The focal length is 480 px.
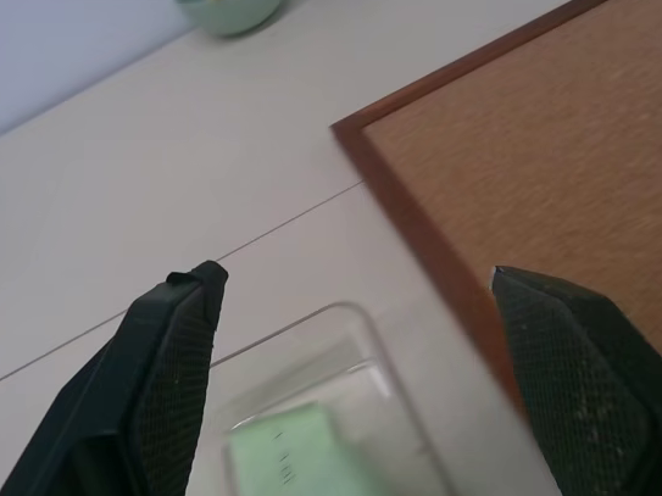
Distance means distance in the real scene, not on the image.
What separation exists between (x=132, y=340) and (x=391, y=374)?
0.597ft

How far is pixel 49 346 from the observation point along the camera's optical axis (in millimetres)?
326

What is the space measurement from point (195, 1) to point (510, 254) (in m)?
0.486

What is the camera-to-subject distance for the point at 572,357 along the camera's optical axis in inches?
2.89

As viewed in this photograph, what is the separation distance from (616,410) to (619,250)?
0.187 metres

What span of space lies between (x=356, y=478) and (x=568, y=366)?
146mm

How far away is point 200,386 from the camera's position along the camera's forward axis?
0.087 m

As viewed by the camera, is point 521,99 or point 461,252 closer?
point 461,252

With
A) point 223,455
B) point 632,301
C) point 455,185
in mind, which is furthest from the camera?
point 455,185

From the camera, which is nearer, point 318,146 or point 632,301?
point 632,301

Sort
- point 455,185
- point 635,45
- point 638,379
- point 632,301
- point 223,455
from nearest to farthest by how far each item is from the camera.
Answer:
point 638,379 → point 632,301 → point 223,455 → point 455,185 → point 635,45

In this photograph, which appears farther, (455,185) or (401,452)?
(455,185)

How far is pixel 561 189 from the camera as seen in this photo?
10.03 inches

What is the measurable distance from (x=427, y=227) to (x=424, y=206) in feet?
0.053

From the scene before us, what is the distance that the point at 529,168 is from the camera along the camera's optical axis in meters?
0.270

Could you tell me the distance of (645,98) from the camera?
27.6cm

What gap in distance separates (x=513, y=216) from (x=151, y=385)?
8.94 inches

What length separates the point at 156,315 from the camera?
7.6 centimetres

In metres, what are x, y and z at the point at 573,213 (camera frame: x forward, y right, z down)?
(0.243, 0.122, -0.017)

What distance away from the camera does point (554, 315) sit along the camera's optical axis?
80 millimetres

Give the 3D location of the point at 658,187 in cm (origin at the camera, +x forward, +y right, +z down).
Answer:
(23.7, 16.1, -3.0)

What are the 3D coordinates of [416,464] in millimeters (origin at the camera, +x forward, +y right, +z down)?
(205, 36, 92)

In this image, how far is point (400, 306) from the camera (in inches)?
9.98
